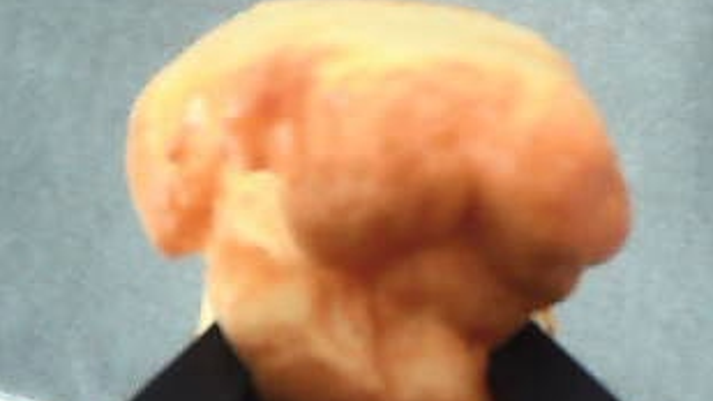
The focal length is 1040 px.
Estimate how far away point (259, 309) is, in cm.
9.0
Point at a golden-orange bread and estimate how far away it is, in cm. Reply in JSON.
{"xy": [386, 171], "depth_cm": 8.6}
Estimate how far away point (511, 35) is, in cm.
10.3
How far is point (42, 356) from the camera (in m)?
0.363
